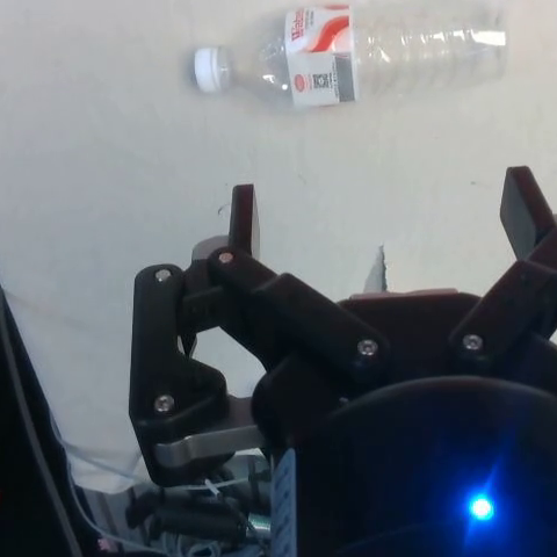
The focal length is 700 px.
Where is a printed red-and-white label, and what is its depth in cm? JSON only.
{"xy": [319, 37], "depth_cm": 49.6}
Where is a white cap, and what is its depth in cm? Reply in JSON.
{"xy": [211, 63], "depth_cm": 52.6}
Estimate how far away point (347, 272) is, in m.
0.689
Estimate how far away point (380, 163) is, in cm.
61.4
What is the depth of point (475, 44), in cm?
49.1
